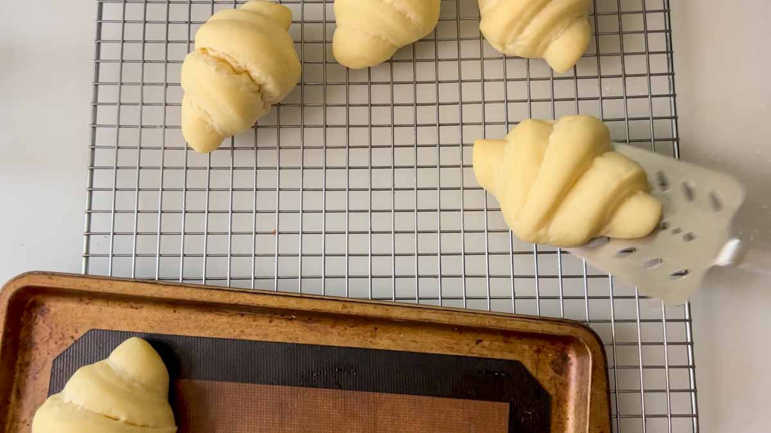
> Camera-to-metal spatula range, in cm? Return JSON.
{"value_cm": 45.7}
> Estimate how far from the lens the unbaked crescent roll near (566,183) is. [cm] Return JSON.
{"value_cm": 44.0}
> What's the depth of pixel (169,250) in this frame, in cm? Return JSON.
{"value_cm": 49.8}
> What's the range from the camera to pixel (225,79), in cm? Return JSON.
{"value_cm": 45.9}
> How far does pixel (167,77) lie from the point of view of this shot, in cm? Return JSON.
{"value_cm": 50.7}
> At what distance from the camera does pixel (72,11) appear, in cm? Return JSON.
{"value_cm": 52.4}
